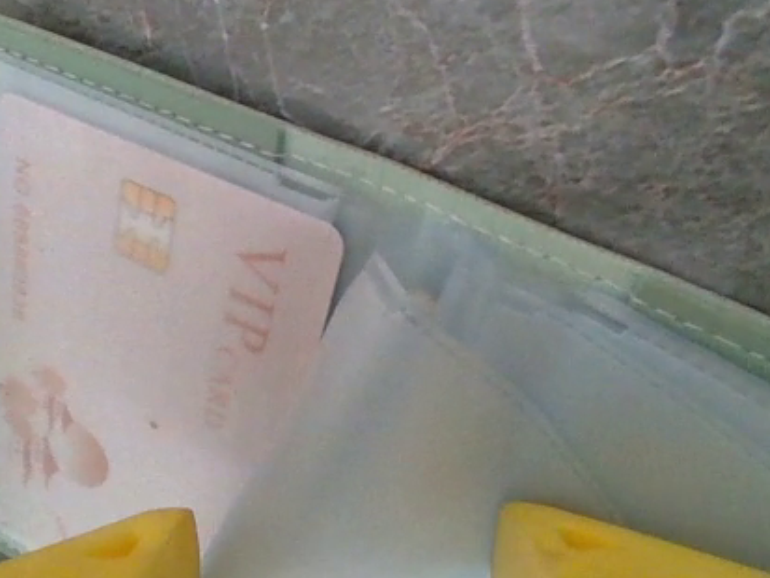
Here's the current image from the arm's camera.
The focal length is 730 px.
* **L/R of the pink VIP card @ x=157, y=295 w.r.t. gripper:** left
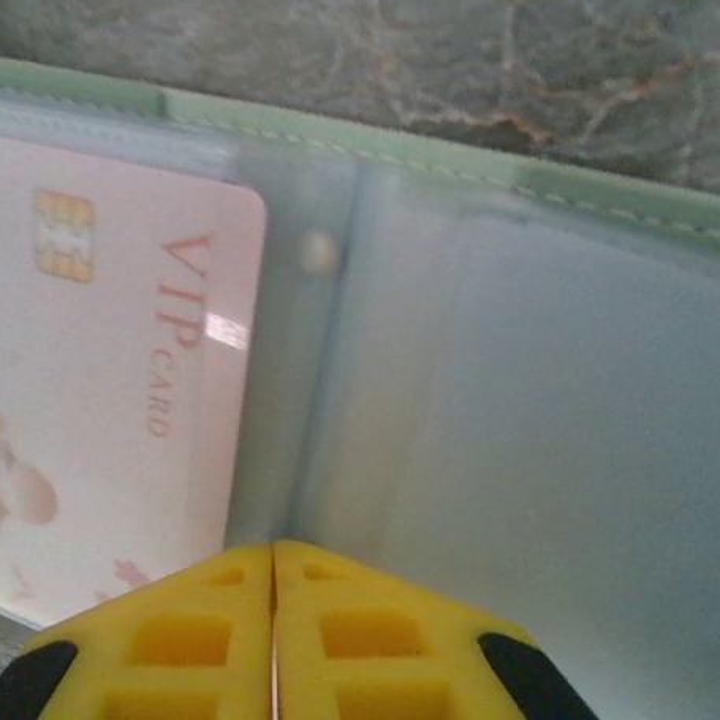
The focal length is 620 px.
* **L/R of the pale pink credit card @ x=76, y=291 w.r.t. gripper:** left
